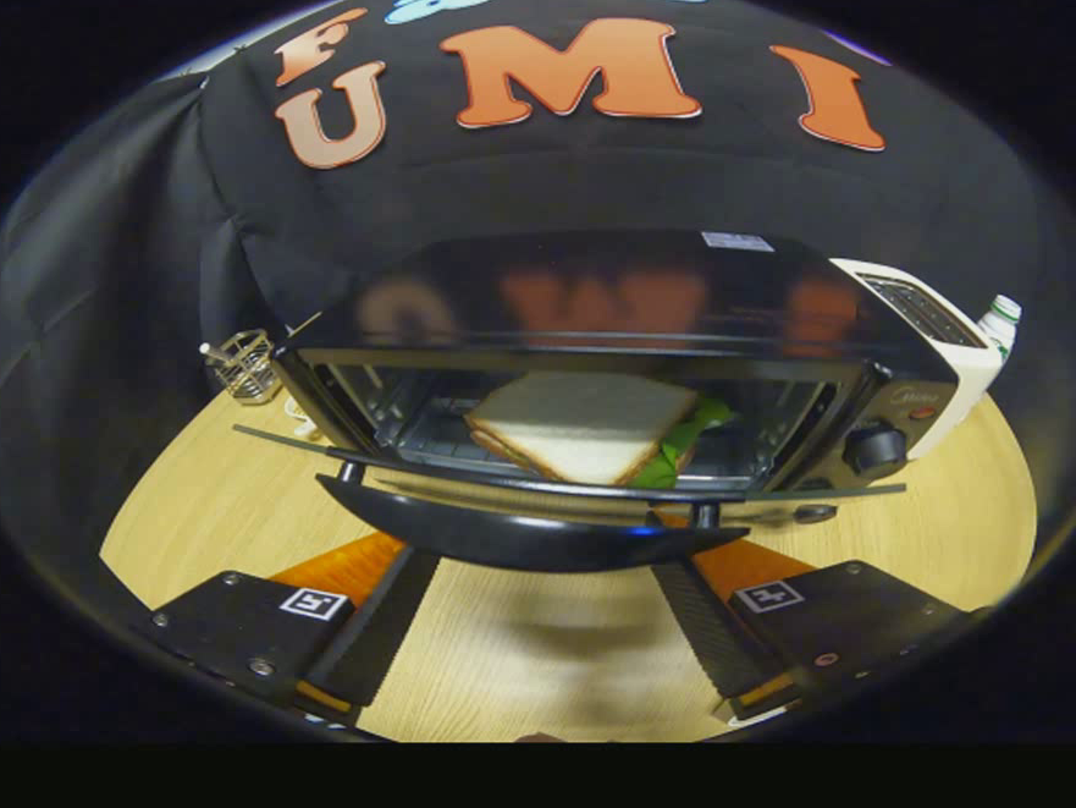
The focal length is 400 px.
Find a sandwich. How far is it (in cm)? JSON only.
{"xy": [578, 424], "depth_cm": 25.6}
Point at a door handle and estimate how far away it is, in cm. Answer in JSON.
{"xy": [529, 536], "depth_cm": 9.0}
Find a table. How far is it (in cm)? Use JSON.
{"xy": [211, 504], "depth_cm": 36.7}
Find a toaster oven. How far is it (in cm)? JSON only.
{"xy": [627, 345], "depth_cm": 16.4}
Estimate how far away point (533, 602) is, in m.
0.246
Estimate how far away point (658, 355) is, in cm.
15.8
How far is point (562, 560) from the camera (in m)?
0.088
